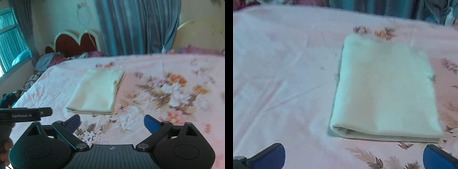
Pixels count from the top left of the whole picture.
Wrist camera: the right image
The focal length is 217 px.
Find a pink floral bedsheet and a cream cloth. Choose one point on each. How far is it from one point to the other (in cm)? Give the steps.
Pink floral bedsheet: at (244, 78), depth ≈ 44.2 cm
Cream cloth: at (385, 89), depth ≈ 40.8 cm
Difference across the image ≈ 30.8 cm
Depth difference = 44.2 - 40.8 = 3.4 cm
Distance = √(difference across the image² + depth difference²) = √(30.8² + 3.4²) = 31.0 cm
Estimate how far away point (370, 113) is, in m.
0.368
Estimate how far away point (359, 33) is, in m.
0.603
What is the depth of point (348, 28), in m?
0.617
